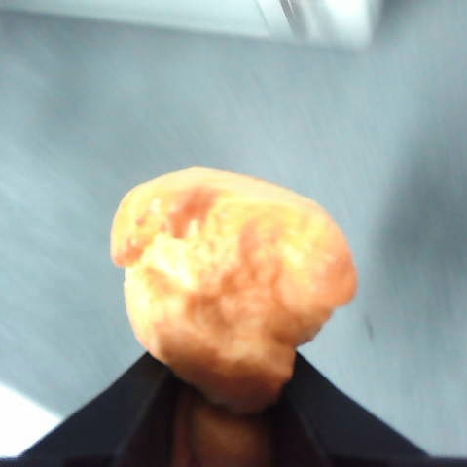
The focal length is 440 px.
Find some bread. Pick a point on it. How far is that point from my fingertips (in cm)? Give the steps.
Where the fingertips would meet: at (222, 337), depth ≈ 12.3 cm
Bread: at (230, 276), depth ≈ 7.8 cm
Ahead = object depth - fingertip depth = 7.8 - 12.3 = -4.5 cm
Right of the fingertips ≈ 0.1 cm
Down from the fingertips ≈ -2.2 cm
Straight-line distance = √(ahead² + right² + down²) = √((-4.5)² + 0.1² + (-2.2)²) = 5.0 cm
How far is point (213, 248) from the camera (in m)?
0.079
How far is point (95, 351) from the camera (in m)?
0.326
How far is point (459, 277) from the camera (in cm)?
25.6
